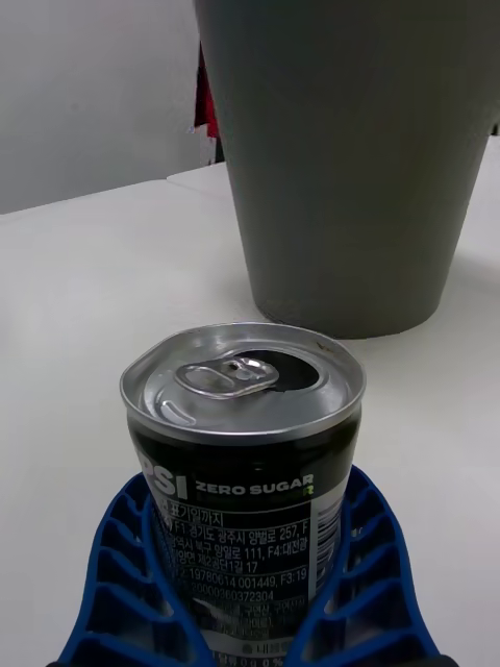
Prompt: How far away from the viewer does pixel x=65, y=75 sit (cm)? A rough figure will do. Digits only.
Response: 68

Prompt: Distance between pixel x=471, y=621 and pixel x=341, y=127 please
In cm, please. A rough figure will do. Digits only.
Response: 22

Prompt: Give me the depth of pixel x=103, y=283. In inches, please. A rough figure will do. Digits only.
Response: 16

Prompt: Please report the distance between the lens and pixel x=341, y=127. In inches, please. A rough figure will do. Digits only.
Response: 8

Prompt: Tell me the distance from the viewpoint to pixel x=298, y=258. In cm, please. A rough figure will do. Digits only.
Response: 27

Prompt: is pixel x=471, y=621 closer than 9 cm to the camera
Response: Nope.

